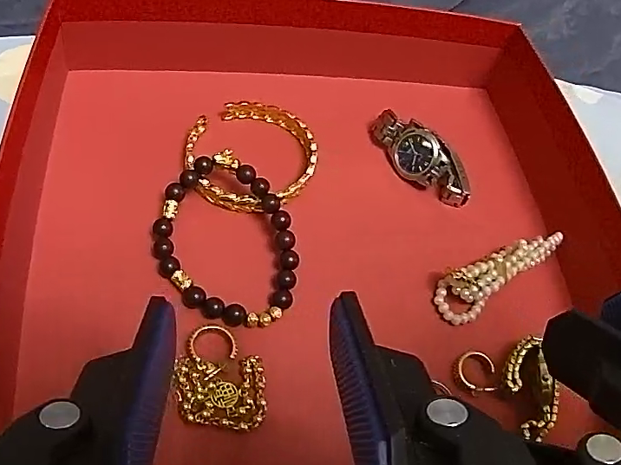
Please work out how wide the watch is.
2.5cm.
Depth reading at the gold earring seen at (211, 401)?
17.3cm.
how far apart the gold earring seen at (211, 401) and the watch seen at (418, 151)
14.3cm.
What is the depth value of the watch?
23.9cm.
